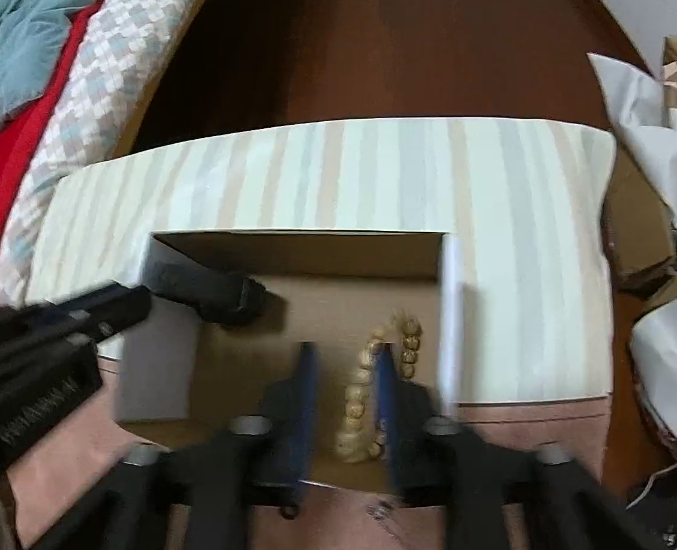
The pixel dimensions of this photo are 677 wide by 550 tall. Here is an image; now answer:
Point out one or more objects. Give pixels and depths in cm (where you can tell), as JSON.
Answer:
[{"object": "open cardboard box", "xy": [447, 309]}, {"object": "wooden bead bracelet", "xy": [355, 393]}, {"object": "pink cloth", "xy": [528, 441], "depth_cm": 18.7}]

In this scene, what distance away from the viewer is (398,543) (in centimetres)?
18.7

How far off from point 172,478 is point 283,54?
1.18m

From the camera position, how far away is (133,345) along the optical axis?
0.650 ft

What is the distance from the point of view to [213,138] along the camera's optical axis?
31.5 cm

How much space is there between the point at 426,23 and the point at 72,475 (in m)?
1.27

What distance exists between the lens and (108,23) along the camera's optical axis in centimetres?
45.8

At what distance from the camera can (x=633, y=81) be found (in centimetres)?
45.7

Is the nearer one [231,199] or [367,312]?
[367,312]

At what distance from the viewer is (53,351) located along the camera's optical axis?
0.296ft

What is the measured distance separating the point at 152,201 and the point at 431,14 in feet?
3.46

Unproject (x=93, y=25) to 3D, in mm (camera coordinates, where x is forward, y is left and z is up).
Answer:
(460, 468, 462)

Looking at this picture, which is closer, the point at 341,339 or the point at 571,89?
the point at 341,339

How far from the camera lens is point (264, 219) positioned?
0.28 metres

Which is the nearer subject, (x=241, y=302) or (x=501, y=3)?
(x=241, y=302)

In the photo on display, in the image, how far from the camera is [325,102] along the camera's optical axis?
884 millimetres

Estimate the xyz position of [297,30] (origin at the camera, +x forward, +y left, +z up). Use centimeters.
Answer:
(101.3, 13.8, 79.4)

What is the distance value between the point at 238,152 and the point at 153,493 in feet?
0.96
